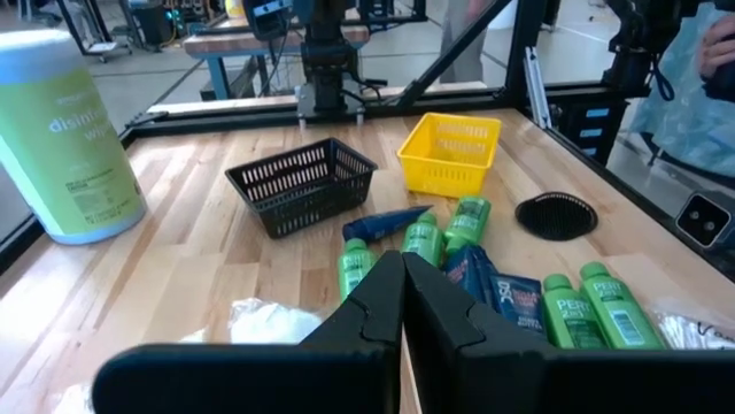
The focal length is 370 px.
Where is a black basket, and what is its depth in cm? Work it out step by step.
Pixel: (271, 183)
Endpoints: (249, 205), (365, 158)
Size in pixels = sqrt((365 - 249)^2 + (205 - 158)^2) = 125 px
Real size: about 16.1 cm
Depth = focal length * real size / size in pixels = 370 * 16.1 / 125 = 47.7 cm
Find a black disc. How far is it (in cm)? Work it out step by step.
Pixel: (557, 217)
Endpoints: (516, 216), (596, 216)
Size in pixels = 596 - 516 = 80 px
Real size: about 9.1 cm
Depth = focal length * real size / size in pixels = 370 * 9.1 / 80 = 42.1 cm
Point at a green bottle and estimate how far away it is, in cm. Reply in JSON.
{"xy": [628, 332], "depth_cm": 27.4}
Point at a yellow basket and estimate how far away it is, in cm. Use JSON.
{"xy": [448, 150], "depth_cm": 57.3}
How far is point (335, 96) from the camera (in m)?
0.683
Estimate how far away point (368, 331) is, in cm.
6.2
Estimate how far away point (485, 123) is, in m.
0.541
